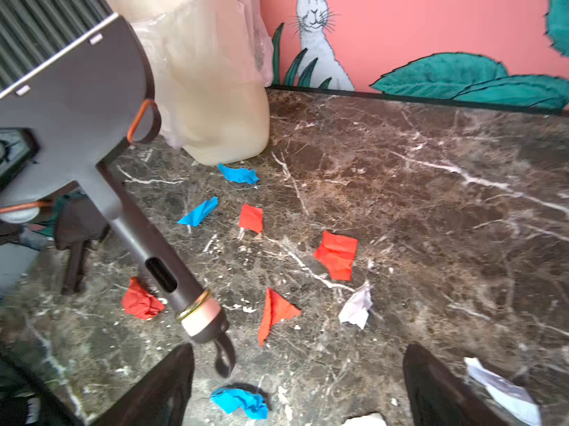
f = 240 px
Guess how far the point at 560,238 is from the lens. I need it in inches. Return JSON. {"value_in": 12.1}
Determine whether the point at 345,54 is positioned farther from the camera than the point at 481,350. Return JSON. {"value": true}
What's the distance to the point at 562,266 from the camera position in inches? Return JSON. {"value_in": 11.5}
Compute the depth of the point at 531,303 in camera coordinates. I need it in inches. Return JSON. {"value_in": 11.3}
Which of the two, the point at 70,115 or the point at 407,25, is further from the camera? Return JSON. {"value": "point at 407,25"}
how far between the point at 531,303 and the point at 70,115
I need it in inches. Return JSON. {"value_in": 19.7}
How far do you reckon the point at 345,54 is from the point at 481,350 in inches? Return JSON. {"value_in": 20.9}
